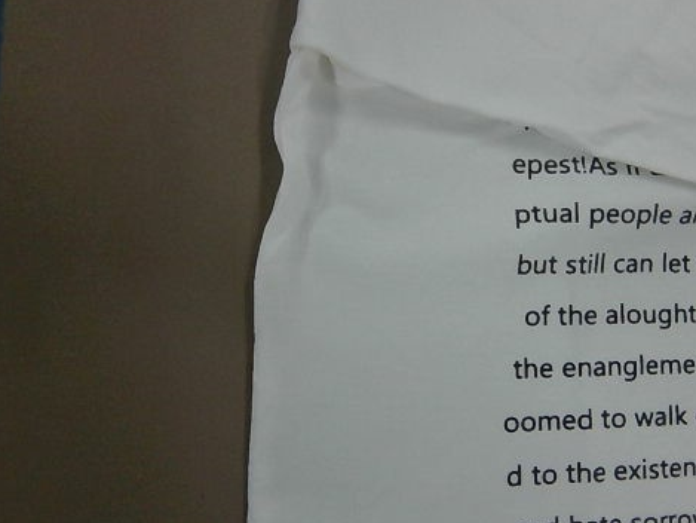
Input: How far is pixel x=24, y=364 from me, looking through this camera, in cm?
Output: That's 27.4 cm.
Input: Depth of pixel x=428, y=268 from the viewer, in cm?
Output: About 28.8 cm.
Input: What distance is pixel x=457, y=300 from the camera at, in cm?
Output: I'd say 28.9 cm.
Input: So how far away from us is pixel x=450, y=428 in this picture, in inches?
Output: Maybe 11.2 in.
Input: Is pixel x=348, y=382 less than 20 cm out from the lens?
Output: Nope.
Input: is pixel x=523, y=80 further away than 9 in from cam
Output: Yep.
